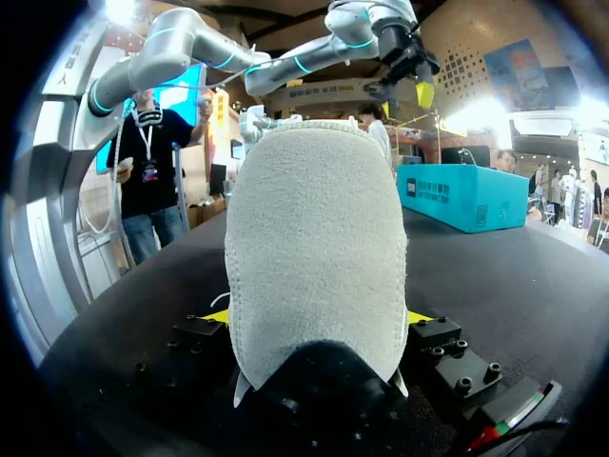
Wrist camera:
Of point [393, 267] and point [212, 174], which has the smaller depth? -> Point [393, 267] is closer to the camera.
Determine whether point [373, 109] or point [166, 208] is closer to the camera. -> The nearer one is point [166, 208].
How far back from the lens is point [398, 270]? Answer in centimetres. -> Point [398, 270] sits about 6.1 centimeters away.
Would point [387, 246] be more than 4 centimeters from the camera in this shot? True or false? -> True
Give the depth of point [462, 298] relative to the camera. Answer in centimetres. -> 15.5 centimeters from the camera.
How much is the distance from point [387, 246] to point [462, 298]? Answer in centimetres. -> ~16.7 centimeters
